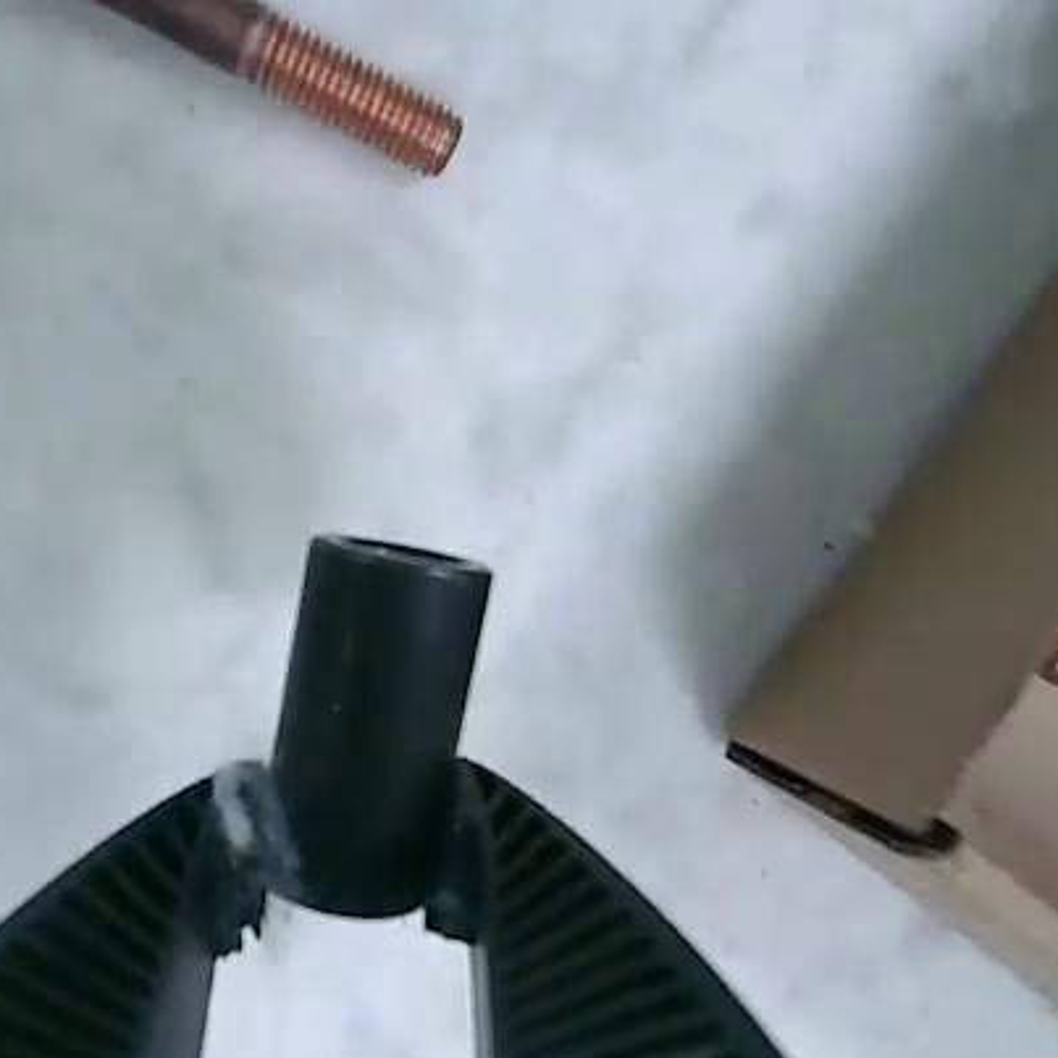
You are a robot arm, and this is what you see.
What's the overall length of the short black sleeve at (379,702)?
38mm

Now find how far the short black sleeve at (379,702) is from the cardboard box at (972,589).
86mm

So how far away from us is the short black sleeve at (379,702) in this picture?
117mm

Teleop here, how wide is the short black sleeve at (379,702) so I can set the jaws?
18mm

